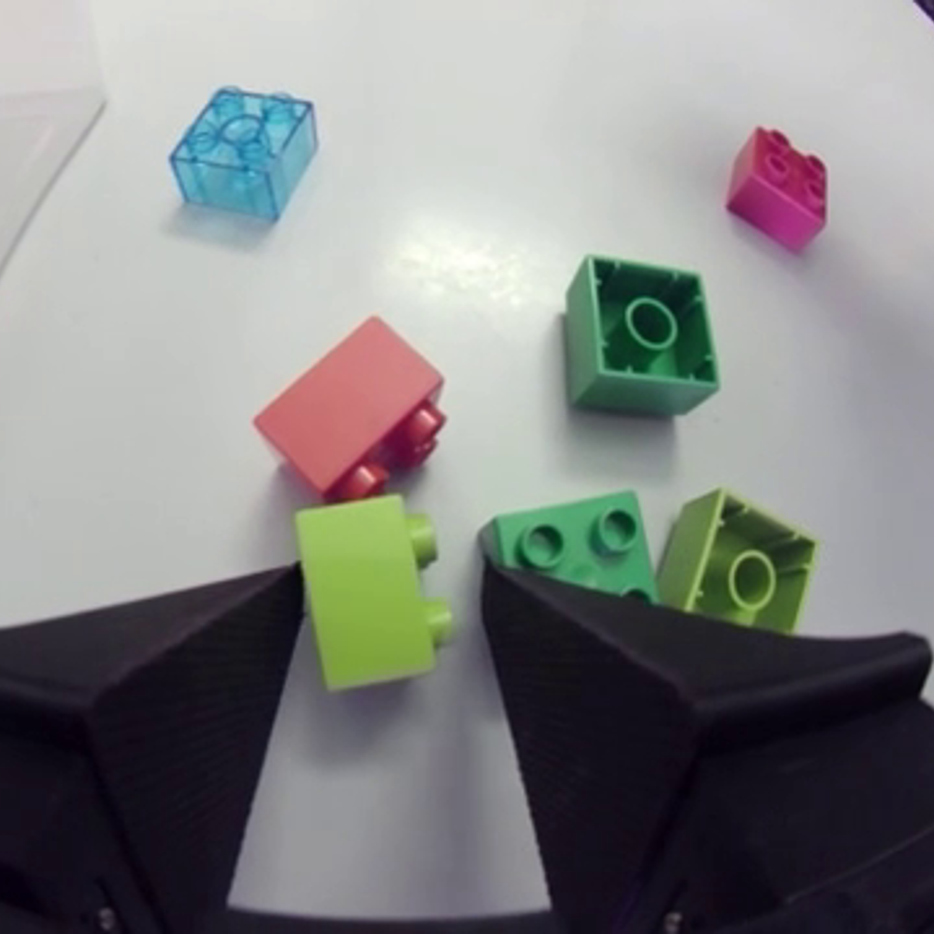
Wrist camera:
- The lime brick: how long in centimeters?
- It comes to about 3.1 cm.
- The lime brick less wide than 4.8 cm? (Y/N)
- Y
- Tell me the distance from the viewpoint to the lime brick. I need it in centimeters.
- Somewhere near 9.5 cm.
